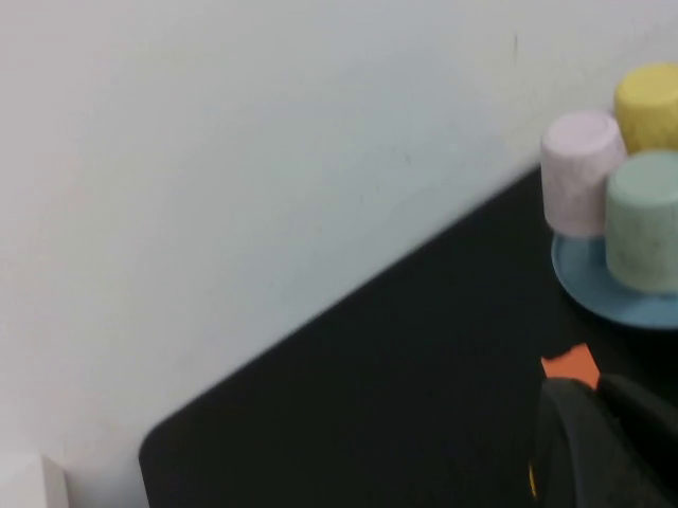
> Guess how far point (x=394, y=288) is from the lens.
665mm
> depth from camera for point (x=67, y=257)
560mm
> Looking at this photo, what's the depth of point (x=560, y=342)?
540mm
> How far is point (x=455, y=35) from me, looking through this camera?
582mm
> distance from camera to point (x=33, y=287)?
561mm
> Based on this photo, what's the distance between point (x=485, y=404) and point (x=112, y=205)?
353mm
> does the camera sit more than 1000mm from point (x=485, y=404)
no
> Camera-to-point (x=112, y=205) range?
552mm
